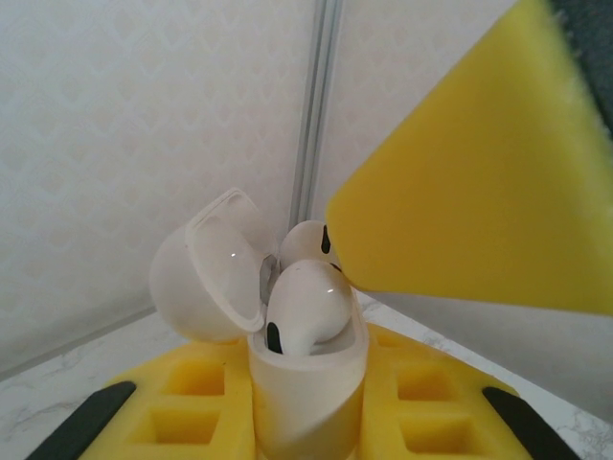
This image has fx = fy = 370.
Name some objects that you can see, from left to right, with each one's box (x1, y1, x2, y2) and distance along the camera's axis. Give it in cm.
- white wireless earbud: [265, 260, 352, 356]; 6.2 cm
- white wireless earbud: [280, 220, 339, 270]; 9.2 cm

